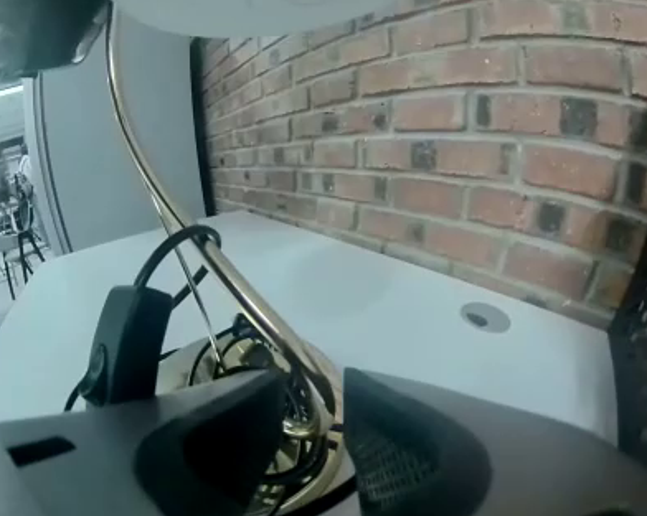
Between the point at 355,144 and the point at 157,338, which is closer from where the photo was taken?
the point at 157,338

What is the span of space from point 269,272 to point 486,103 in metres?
0.374

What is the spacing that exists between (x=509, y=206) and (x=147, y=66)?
1.000 metres

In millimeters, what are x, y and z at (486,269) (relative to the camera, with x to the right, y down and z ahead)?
(221, 17, 307)

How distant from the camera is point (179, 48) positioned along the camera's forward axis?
1.996ft

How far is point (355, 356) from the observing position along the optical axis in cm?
21.7

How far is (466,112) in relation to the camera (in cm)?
26.2

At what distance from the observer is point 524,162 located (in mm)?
235

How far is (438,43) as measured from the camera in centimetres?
24.9

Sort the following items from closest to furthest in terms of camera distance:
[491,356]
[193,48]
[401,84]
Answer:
[491,356] → [401,84] → [193,48]

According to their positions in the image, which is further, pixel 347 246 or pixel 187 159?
pixel 187 159

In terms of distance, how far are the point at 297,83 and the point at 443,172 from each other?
0.352m

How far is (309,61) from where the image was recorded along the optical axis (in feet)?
1.337

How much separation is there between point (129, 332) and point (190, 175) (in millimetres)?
896

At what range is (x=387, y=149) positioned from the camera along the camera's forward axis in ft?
1.187

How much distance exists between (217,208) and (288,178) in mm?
531

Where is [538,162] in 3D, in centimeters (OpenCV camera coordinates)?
(24.5, -10.7, 22.2)

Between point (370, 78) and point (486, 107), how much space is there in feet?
0.606

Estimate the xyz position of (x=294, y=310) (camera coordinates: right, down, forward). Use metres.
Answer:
(-0.034, 0.062, 0.287)

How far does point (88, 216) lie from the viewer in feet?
1.920

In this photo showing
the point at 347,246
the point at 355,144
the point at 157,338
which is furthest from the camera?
the point at 347,246

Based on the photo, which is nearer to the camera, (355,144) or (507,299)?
(507,299)

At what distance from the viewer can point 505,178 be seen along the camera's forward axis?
0.256m
